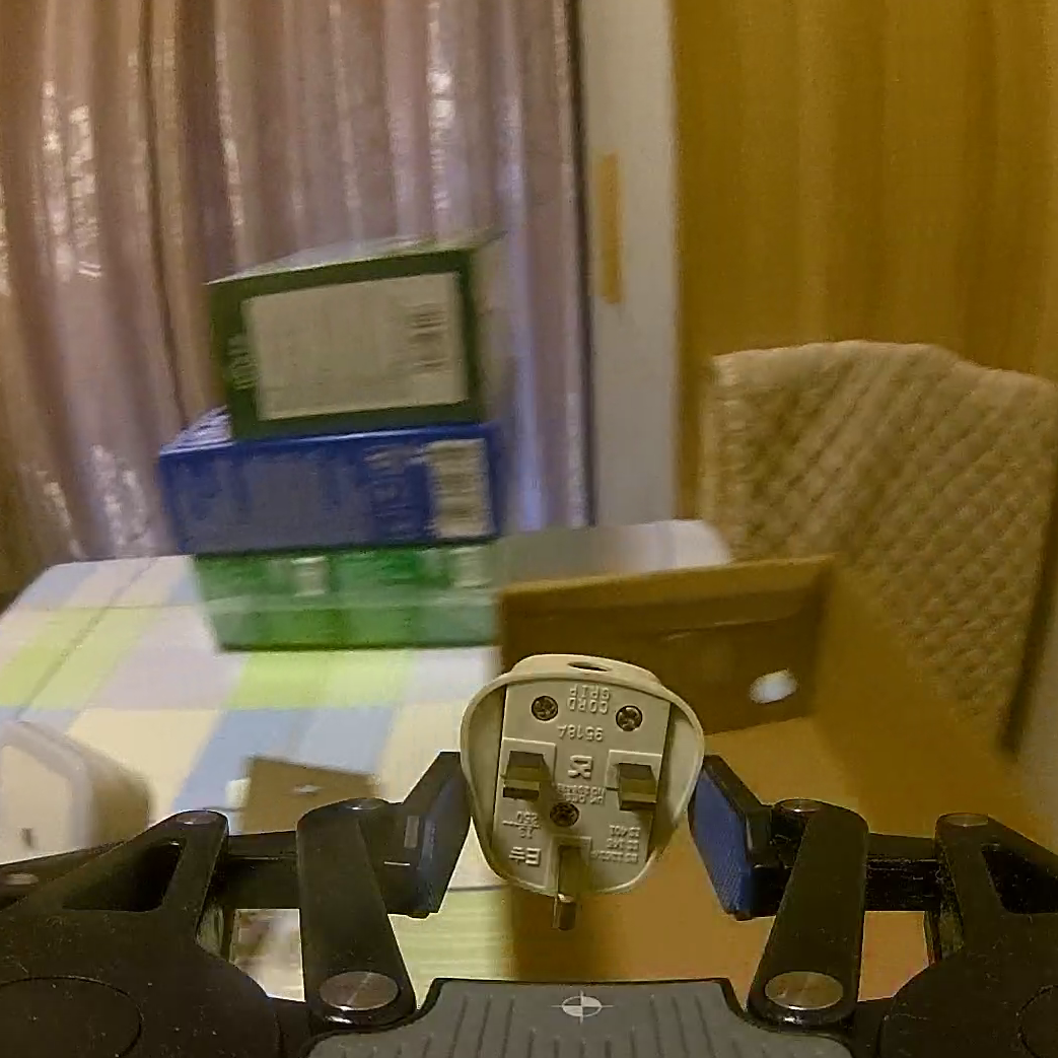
### Shove the night light away from the grey three-pin plug: does it go right or left in this picture?
left

### A cursor meant for the night light was placed on the grey three-pin plug by mistake. Which direction, as seen in this photo, corrects it: left or right?
left

